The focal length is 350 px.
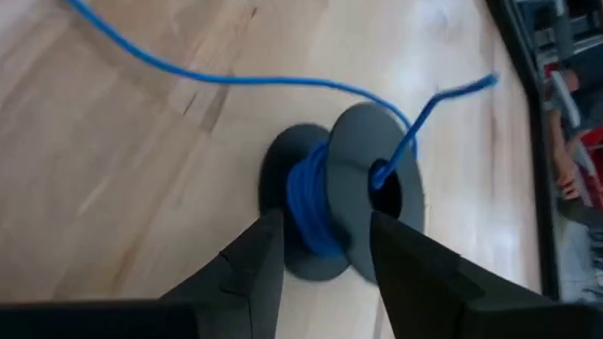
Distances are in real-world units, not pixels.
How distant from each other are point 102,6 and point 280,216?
0.245ft

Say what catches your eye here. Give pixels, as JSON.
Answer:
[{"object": "blue wire", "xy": [310, 200]}]

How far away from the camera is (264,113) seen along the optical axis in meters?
0.130

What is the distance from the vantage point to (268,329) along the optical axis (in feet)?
0.266

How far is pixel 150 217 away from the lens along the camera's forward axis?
9.3 cm

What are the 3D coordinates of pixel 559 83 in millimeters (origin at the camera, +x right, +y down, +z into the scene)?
(1063, -356, 1440)

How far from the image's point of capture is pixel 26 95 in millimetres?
76

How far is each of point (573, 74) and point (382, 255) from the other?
1.803 metres

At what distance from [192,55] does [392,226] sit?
0.080m

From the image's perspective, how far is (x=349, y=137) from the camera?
11.1 centimetres

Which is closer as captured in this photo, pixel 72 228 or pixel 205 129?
pixel 72 228

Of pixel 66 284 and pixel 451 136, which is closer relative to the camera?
pixel 66 284

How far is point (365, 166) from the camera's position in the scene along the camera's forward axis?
11.5 cm

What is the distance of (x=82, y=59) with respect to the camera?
0.282ft

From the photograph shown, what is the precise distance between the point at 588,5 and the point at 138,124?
4.378 m

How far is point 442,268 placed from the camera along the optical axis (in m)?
0.068

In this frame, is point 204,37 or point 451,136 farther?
point 451,136

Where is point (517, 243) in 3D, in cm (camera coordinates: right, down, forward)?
(23.9, 8.2, 39.0)
